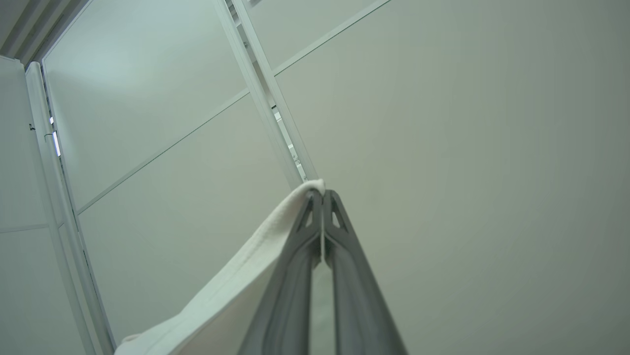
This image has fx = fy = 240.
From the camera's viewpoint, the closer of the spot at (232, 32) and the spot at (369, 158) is the spot at (369, 158).
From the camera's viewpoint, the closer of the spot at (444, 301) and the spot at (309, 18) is the spot at (444, 301).
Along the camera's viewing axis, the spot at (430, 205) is 43.2 centimetres out.
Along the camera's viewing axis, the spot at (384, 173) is 46.0 centimetres out.
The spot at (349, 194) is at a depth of 47.3 centimetres.
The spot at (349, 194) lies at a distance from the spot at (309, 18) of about 37.0 centimetres.
